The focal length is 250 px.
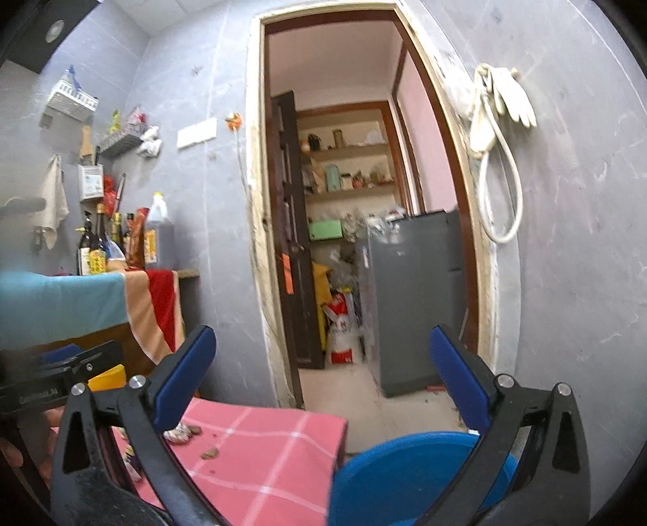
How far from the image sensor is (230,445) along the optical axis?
0.25 m

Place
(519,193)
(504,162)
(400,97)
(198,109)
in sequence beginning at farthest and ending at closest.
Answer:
(400,97)
(198,109)
(504,162)
(519,193)

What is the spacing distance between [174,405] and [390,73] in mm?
2306

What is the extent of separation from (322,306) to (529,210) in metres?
1.35

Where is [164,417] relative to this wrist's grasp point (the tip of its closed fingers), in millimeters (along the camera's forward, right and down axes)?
(-73, -51, 16)

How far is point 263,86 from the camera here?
30.72 inches

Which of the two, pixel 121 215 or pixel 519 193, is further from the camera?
pixel 121 215

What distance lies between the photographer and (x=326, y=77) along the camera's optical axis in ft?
5.79

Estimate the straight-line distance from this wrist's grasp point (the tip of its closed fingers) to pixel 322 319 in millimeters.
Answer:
1566

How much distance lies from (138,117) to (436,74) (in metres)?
1.24

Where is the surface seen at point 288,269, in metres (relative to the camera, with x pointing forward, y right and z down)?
(1.562, -0.192, 0.075)

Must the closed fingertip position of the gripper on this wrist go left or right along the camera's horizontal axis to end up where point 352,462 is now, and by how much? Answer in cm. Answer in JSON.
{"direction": "right", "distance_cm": 5.1}

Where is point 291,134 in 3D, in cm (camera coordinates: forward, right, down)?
(158.9, -19.1, -86.0)

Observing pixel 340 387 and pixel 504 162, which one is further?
pixel 340 387

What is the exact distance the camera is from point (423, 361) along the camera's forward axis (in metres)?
1.03

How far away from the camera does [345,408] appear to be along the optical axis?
3.384 ft

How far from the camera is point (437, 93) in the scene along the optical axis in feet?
2.32

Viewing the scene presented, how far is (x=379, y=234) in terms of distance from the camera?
41.37 inches

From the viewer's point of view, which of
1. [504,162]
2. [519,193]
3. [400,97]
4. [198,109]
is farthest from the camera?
[400,97]

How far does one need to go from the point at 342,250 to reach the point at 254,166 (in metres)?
1.00

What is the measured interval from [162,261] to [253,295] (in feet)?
0.97

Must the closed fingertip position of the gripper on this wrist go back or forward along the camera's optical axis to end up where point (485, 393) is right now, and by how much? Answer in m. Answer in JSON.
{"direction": "back", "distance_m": 0.072}

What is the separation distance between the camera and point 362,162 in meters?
2.03

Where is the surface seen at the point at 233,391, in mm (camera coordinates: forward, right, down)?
(742, -300, 469)

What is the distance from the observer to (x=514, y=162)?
500mm

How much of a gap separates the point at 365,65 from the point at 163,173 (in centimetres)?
180.6

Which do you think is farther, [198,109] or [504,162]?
[198,109]
